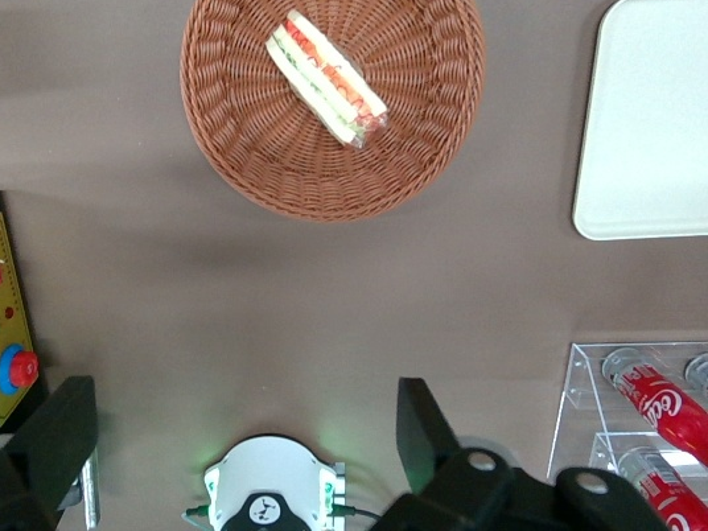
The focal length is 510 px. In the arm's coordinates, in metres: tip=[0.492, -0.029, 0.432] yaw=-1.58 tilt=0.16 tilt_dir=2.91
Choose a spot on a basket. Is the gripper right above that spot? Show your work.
Basket: at (424, 69)
Where the gripper would land: (288, 147)
Offset right in the image ≈ 0.142 m
Offset up in the image ≈ 0.082 m
Image right, in the arm's axes = (cos(yaw), sin(yaw)) = (cos(-1.58), sin(-1.58)) = (-0.009, -1.000)
Image up, in the arm's axes = (-sin(yaw), cos(yaw)) = (1.000, -0.009)
Move = offset right · image right + offset up · image up = 0.142 · (-0.009, -1.000) + 0.082 · (1.000, -0.009) = (0.081, -0.143) m
New position = tip + move = (0.492, -0.029) + (0.081, -0.143) = (0.573, -0.172) m
Distance to move = √(0.081² + (-0.143)²) = 0.164 m
Lined up (within 0.02 m)? 0.164 ≥ 0.02, so no
